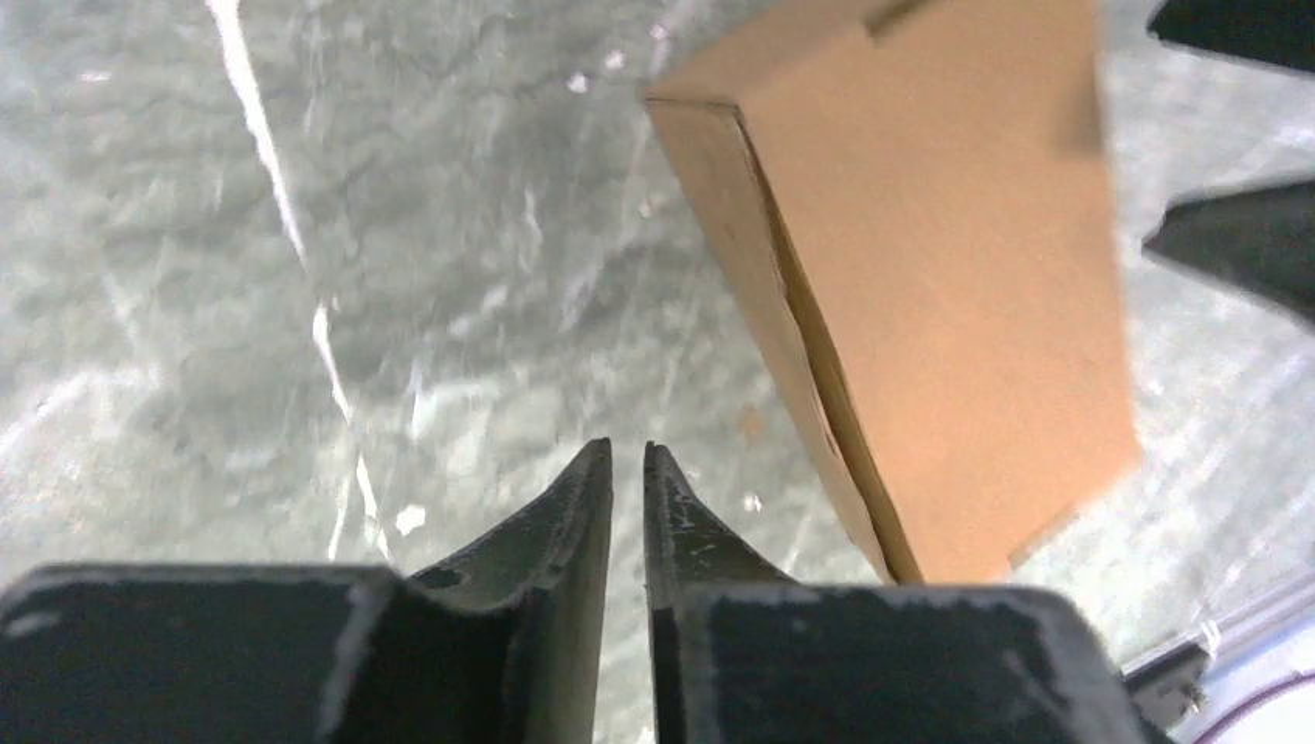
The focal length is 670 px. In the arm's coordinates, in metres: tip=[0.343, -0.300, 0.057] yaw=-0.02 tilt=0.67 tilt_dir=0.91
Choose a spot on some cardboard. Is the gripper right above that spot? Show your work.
Cardboard: pixel (878, 127)
Going straight down, the gripper lands at: (564, 385)
Offset right in the image ≈ 0.052 m
Offset up in the image ≈ 0.069 m
Image right, in the arm's axes = (cos(yaw), sin(yaw)) = (cos(-0.02), sin(-0.02)) = (1.000, -0.020)
Image up, in the arm's axes = (-sin(yaw), cos(yaw)) = (0.020, 1.000)
Move = offset right × image right + offset up × image up = 0.052 × (1.000, -0.020) + 0.069 × (0.020, 1.000) = (0.053, 0.068) m
Target = tip + move = (0.343, -0.300) + (0.053, 0.068) = (0.396, -0.232) m
Length of the move = √(0.053² + 0.068²) = 0.086 m
Lined up (within 0.02 m)? 0.086 ≥ 0.02, so no
